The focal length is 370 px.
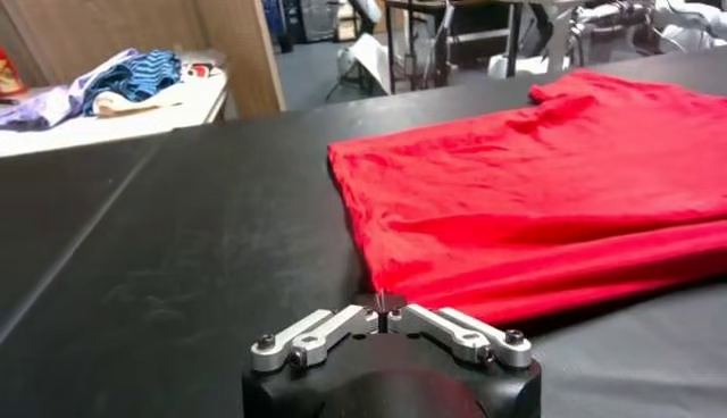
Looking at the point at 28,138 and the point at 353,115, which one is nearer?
the point at 353,115

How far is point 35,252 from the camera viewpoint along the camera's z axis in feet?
1.14

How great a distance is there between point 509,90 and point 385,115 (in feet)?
0.68

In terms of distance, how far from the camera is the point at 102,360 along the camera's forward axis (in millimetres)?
234

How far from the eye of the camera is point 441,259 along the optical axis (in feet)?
0.87

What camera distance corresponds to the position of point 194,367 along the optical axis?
0.22m

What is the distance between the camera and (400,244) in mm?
281

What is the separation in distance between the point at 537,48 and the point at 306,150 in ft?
9.81

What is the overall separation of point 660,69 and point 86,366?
0.82 meters

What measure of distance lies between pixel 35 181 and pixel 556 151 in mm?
651

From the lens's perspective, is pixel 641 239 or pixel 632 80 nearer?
pixel 641 239

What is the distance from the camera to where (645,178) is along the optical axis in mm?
341

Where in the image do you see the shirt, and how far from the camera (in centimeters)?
(534, 193), 33.3 centimeters

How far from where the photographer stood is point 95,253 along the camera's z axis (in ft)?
1.10

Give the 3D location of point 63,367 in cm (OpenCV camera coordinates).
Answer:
(-19.0, 9.9, 23.3)

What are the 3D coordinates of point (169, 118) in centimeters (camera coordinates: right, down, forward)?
(-35.8, -16.9, 68.3)

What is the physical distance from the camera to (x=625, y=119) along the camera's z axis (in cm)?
45.0

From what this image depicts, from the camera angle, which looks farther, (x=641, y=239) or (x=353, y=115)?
(x=353, y=115)
